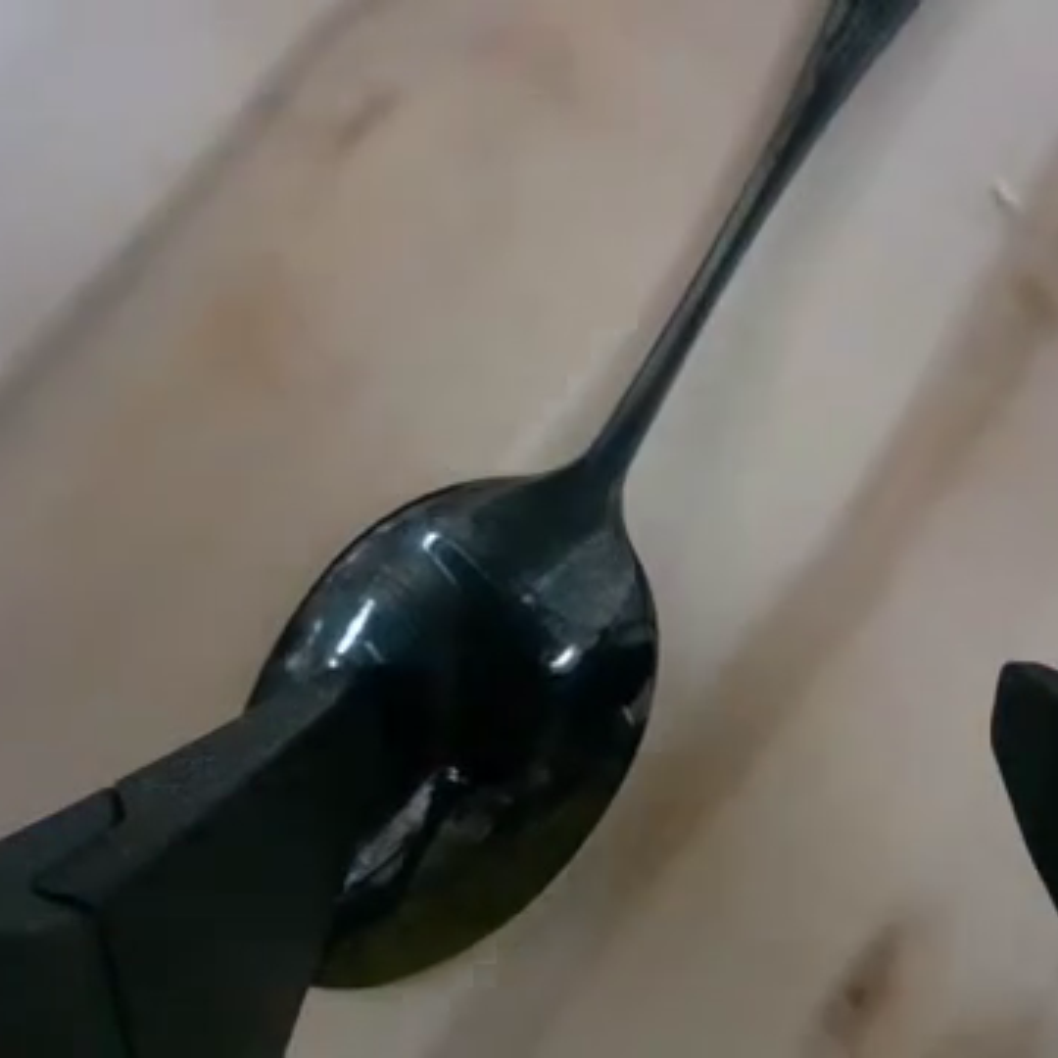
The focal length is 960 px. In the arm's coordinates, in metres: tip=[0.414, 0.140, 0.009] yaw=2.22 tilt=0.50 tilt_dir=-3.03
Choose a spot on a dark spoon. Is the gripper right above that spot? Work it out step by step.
Dark spoon: at (483, 598)
Spot straight below the gripper: (647, 694)
Offset right in the picture ≈ -0.022 m
Offset up in the picture ≈ 0.013 m
Picture right, in the arm's axes = (cos(yaw), sin(yaw)) = (cos(2.22), sin(2.22)) = (-0.605, 0.797)
Picture up, in the arm's axes = (-sin(yaw), cos(yaw)) = (-0.797, -0.605)
Move = offset right × picture right + offset up × picture up = -0.022 × (-0.605, 0.797) + 0.013 × (-0.797, -0.605) = (0.003, -0.025) m
Goal = tip + move = (0.414, 0.140) + (0.003, -0.025) = (0.417, 0.115) m
Length of the move = √(0.003² + (-0.025)²) = 0.025 m
Lined up (within 0.02 m)? 0.025 ≥ 0.02, so no
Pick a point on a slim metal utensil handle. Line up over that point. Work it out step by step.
Slim metal utensil handle: at (836, 54)
Spot straight below the gripper: (647, 694)
Offset right in the picture ≈ 0.031 m
Offset up in the picture ≈ 0.093 m
Picture right, in the arm's axes = (cos(yaw), sin(yaw)) = (cos(2.22), sin(2.22)) = (-0.605, 0.797)
Picture up, in the arm's axes = (-sin(yaw), cos(yaw)) = (-0.797, -0.605)
Move = offset right × picture right + offset up × picture up = 0.031 × (-0.605, 0.797) + 0.093 × (-0.797, -0.605) = (-0.093, -0.032) m
Goal = tip + move = (0.414, 0.140) + (-0.093, -0.032) = (0.321, 0.108) m
Length of the move = √((-0.093)² + (-0.032)²) = 0.098 m
Lined up already (within 0.02 m)? 0.098 ≥ 0.02, so no
